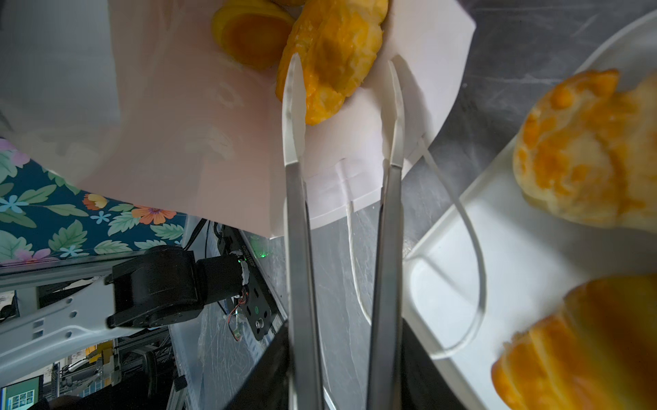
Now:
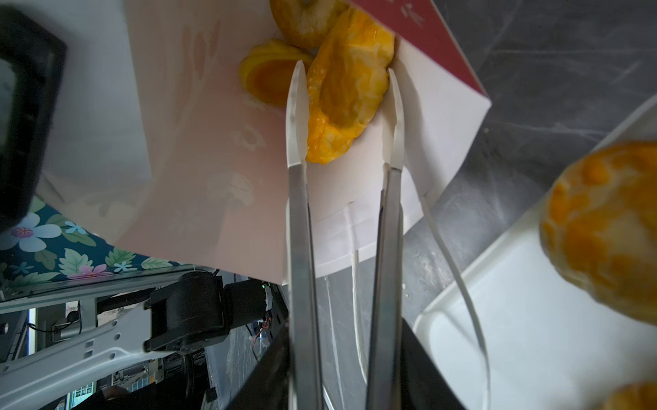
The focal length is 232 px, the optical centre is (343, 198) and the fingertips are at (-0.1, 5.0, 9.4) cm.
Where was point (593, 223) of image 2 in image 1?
[558, 143]
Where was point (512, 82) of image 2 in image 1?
[489, 39]
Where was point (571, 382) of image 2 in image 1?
[531, 299]
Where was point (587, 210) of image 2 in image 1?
[553, 132]
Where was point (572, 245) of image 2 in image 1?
[541, 164]
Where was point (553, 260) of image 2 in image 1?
[524, 185]
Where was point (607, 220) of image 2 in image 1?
[570, 140]
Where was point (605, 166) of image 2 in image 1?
[570, 91]
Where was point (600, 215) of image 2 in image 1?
[564, 136]
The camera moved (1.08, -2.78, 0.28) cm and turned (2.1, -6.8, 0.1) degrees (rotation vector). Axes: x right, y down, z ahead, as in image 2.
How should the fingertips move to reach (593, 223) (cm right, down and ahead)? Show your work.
Same point in image 1: (558, 143)
Lens distortion: small
With the camera's turn undone = (558, 143) rotated by (-2.1, 6.8, -0.1) degrees = (613, 145)
Parallax in y = 145 − 223 = -78 px
Pixels from centre = 145 − 198 = -53 px
Depth = (focal length × move down − pixels from centre × move ahead) ÷ parallax = (232 × (-2.78) − (-53) × 0.28) ÷ (-78) = (-644.96 − (-14.84)) ÷ (-78) = -630.12 ÷ (-78) = 8.1 cm
Right of the camera = (x − centre x) × depth ÷ focal length = (593 − 343) × 8.1 ÷ 232 = 8.7 cm
Down from the camera = (y − centre y) × depth ÷ focal length = (223 − 198) × 8.1 ÷ 232 = 0.9 cm
Offset = (right, down, depth) − fingertips = (8.7, 0.9, 8.1) − (-0.1, 5.0, 9.4) = (8.8, -4.1, -1.3) cm
Is that point where the fingertips would close? no
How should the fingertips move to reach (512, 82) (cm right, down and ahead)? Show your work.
Same point in image 1: (489, 39)
Lens distortion: small
With the camera's turn undone = (489, 39) rotated by (-2.1, 6.8, -0.1) degrees = (526, 38)
Parallax in y = 38 − 82 = -44 px
Pixels from centre = 38 − 198 = -160 px
Depth = (focal length × move down − pixels from centre × move ahead) ÷ parallax = (232 × (-2.78) − (-160) × 0.28) ÷ (-44) = (-644.96 − (-44.8)) ÷ (-44) = -600.16 ÷ (-44) = 13.6 cm
Right of the camera ≈ 9.9 cm
Down from the camera ≈ -6.4 cm
Offset = (right, down, depth) − fingertips = (9.9, -6.4, 13.6) − (-0.1, 5.0, 9.4) = (10.0, -11.4, 4.2) cm
Is that point where the fingertips would close? no
